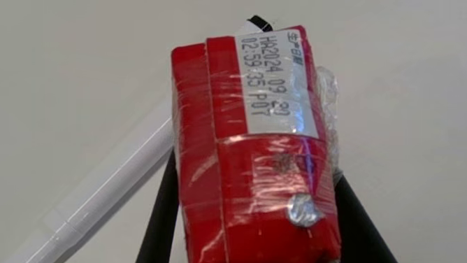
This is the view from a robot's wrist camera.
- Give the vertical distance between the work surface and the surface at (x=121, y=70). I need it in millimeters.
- 0 millimeters
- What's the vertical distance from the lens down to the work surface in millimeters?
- 175 millimeters
